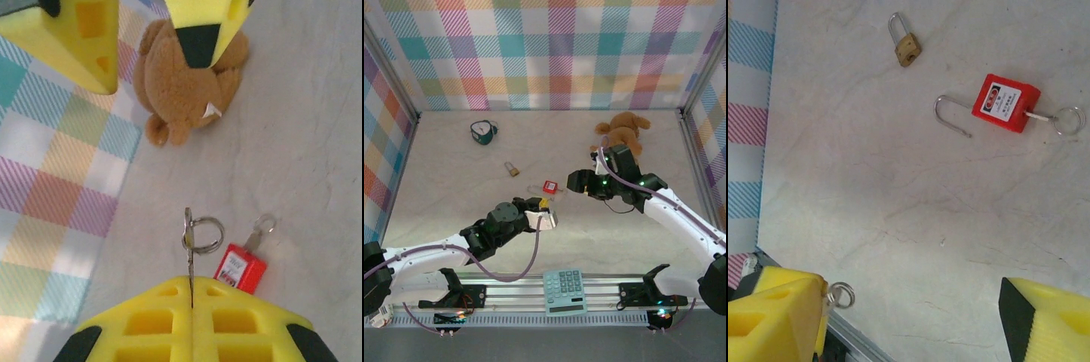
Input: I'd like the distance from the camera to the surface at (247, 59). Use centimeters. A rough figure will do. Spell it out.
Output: Forty-four centimetres
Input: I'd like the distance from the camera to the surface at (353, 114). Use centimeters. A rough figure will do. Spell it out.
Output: Twenty-six centimetres
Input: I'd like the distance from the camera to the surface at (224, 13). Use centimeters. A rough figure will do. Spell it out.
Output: Thirteen centimetres
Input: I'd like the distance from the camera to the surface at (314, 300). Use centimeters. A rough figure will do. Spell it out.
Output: Twenty-three centimetres
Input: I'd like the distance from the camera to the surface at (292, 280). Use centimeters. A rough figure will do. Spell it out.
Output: Twenty-five centimetres
